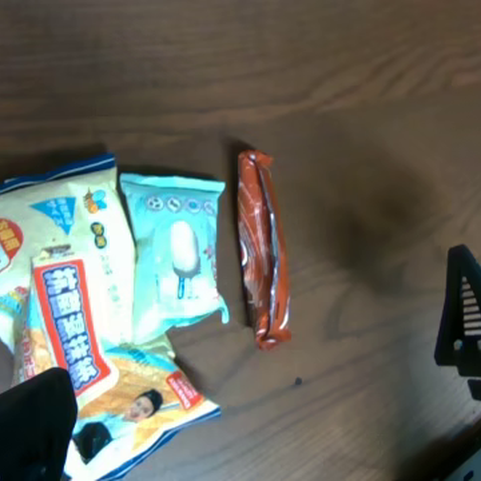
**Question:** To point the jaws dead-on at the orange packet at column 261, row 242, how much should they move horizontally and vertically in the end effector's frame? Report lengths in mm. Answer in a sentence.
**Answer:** The in-plane displacement from the gripper axis to the orange packet at column 261, row 242 amounts to 19 millimetres to the left and 91 millimetres down.

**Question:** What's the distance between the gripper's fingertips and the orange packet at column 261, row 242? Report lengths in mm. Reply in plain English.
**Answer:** Straight-line range from the fingertips to the orange packet at column 261, row 242: 277 millimetres.

